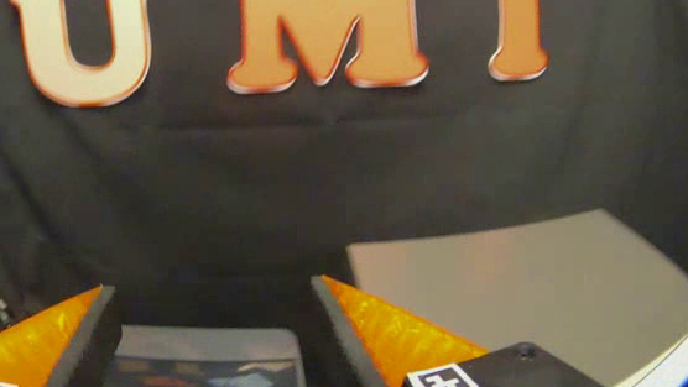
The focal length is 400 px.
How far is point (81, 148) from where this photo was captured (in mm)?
615

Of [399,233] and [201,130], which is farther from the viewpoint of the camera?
[399,233]

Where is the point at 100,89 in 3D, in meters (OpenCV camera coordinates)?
(-0.411, -0.198, 0.568)

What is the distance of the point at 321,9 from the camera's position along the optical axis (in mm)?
585

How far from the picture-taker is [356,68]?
643 mm

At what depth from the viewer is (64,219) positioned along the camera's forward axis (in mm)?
663

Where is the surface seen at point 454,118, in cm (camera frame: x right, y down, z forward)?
(21.6, -14.9, 72.4)

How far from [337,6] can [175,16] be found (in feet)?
0.893

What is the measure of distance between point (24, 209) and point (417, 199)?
2.642 ft

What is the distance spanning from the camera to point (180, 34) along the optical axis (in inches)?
21.93

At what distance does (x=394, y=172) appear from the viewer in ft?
2.444

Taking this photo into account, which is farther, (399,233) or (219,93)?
(399,233)

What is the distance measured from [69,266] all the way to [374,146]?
69.7 cm

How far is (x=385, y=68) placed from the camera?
2.142 ft

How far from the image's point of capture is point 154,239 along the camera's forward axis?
713 millimetres

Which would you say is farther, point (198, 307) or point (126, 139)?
point (198, 307)

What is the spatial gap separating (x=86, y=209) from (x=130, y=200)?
4.09 inches

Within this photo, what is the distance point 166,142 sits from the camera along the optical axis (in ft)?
2.091

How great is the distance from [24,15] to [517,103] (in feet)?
3.202

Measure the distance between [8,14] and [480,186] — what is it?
101.2 cm

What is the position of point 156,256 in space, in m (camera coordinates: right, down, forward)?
(-0.361, 0.157, 0.731)
